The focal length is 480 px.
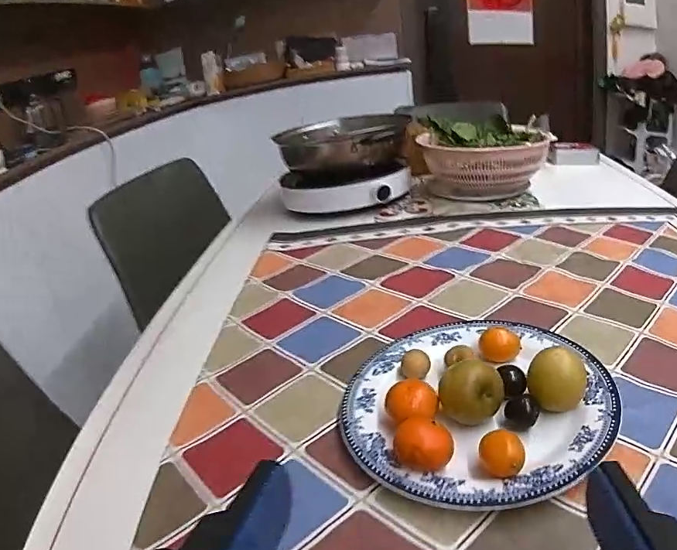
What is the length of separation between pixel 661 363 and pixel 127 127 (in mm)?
1497

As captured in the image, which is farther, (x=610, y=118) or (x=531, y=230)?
(x=610, y=118)

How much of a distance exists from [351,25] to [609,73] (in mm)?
1244

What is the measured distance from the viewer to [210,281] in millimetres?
679

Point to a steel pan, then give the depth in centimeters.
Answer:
(345, 158), 79.7 centimeters

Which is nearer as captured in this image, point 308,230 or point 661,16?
point 308,230

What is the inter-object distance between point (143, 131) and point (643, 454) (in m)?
1.580

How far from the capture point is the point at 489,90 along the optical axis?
2.209 metres

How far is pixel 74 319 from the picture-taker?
105.8cm

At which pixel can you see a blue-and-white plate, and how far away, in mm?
(568, 479), 252 mm

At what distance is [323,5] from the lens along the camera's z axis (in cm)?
195.5

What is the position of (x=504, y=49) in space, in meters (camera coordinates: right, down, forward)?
(0.764, -1.165, 2.110)

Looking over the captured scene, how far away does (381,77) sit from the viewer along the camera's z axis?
1.841 meters

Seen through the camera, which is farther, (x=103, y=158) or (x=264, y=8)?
(x=264, y=8)

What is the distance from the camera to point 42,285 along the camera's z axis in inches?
37.70

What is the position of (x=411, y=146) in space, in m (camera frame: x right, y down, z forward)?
(0.132, -0.251, 0.894)

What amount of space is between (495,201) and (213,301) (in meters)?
0.503

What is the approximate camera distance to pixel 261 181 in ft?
6.711

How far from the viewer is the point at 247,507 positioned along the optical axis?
94 mm
